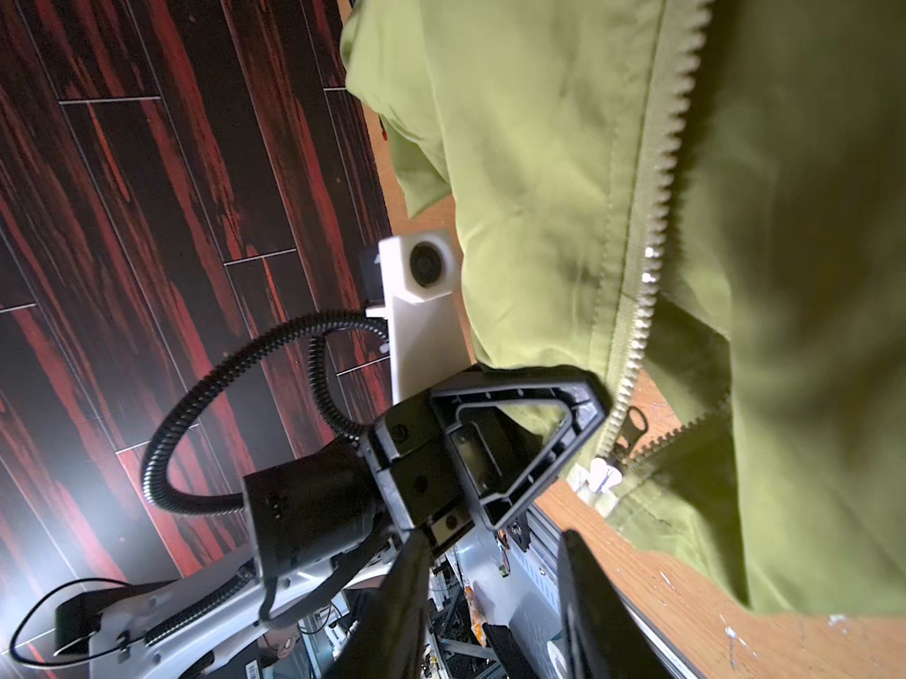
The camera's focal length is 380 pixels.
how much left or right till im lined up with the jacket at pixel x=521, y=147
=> right: 1.1 centimeters
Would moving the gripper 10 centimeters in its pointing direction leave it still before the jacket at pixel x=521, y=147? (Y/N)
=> N
